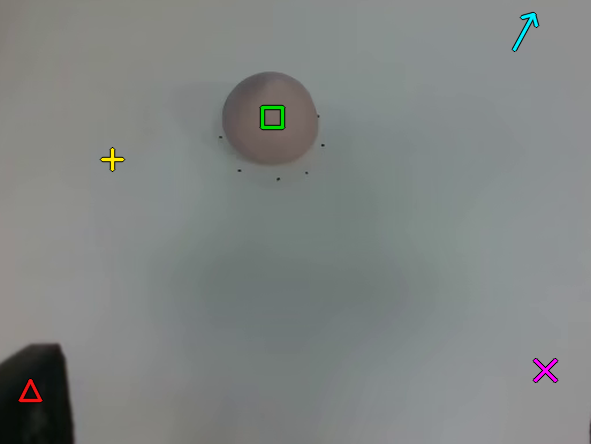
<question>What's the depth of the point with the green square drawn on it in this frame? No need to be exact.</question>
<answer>19 in</answer>
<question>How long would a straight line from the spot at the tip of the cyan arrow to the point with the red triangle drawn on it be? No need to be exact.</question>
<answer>24 in</answer>
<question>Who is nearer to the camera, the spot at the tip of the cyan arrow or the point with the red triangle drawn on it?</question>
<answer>the point with the red triangle drawn on it</answer>
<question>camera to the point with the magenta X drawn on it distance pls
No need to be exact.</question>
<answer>16 in</answer>
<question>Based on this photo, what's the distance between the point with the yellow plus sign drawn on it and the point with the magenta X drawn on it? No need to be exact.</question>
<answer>12 in</answer>
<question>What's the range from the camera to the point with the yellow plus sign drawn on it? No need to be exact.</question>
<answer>20 in</answer>
